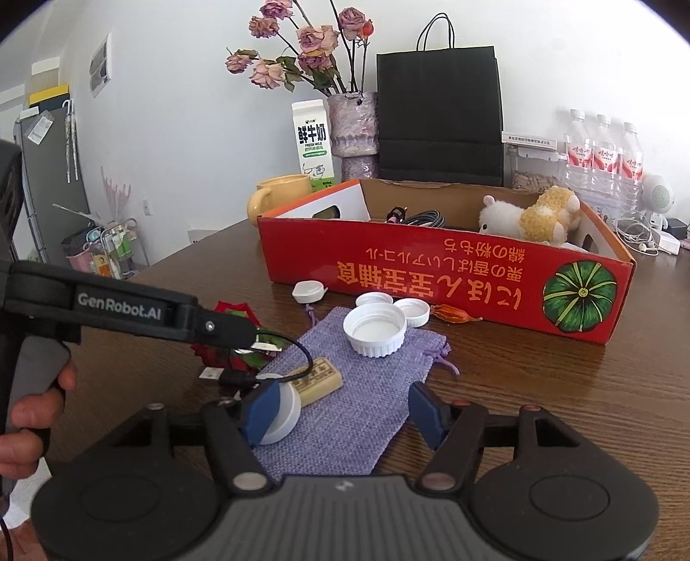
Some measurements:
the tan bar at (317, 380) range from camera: 180 mm.
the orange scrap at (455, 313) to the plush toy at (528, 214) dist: 179 mm.
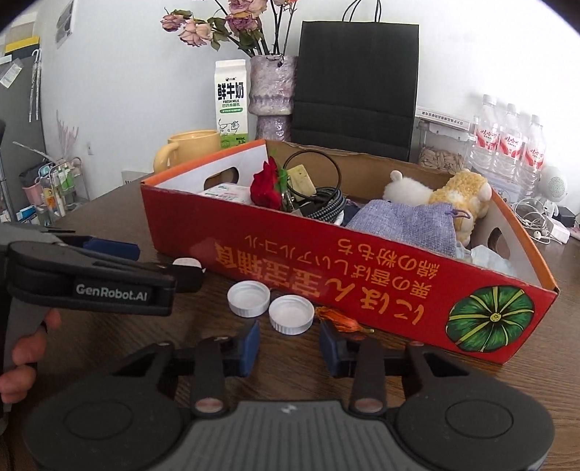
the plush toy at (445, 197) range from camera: 249 mm.
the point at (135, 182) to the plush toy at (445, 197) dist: 503 mm.
